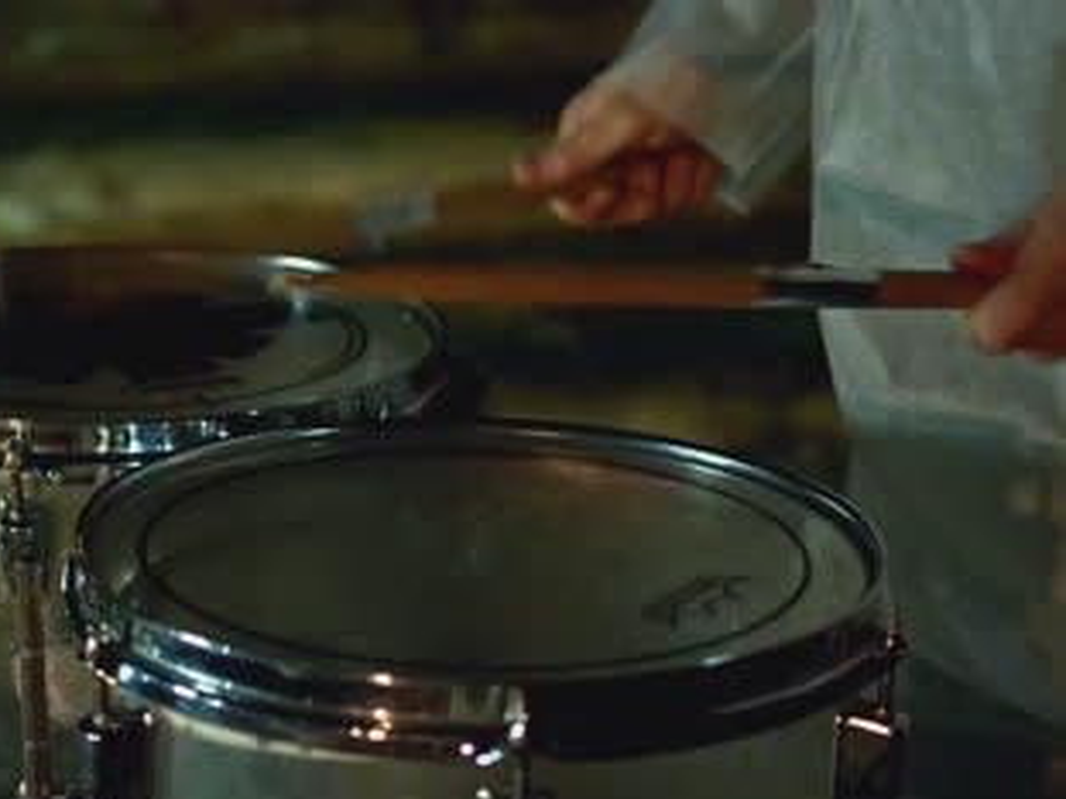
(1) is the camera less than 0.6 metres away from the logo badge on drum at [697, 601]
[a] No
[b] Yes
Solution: a
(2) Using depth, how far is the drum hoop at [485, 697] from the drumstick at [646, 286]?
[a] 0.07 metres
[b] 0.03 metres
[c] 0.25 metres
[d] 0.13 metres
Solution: c
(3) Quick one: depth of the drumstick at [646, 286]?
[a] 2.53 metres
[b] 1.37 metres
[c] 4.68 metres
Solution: b
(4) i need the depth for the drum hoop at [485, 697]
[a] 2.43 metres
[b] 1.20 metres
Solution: b
